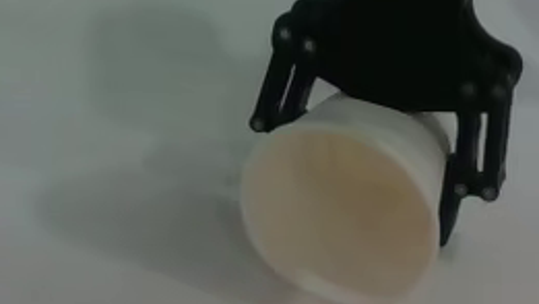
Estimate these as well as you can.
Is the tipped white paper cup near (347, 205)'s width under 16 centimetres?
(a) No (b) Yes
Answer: b
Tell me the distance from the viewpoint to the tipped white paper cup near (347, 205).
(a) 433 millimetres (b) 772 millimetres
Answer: a
